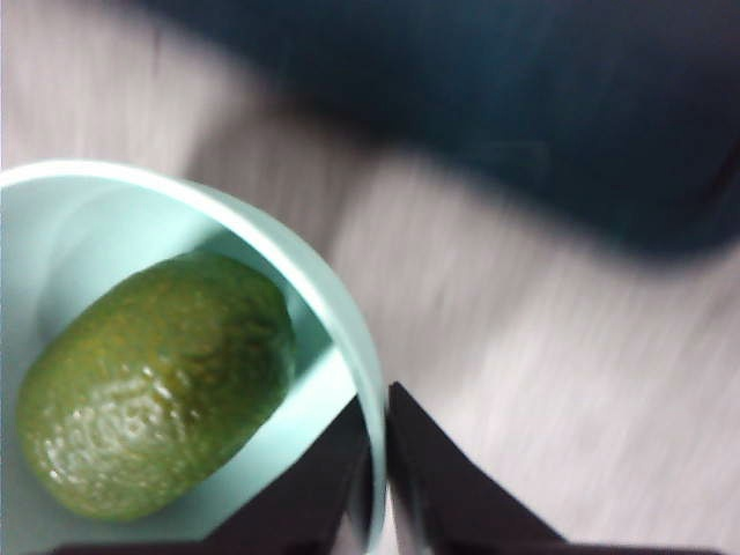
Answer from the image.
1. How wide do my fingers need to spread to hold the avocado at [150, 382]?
4.8 centimetres
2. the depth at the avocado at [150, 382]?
11.1 centimetres
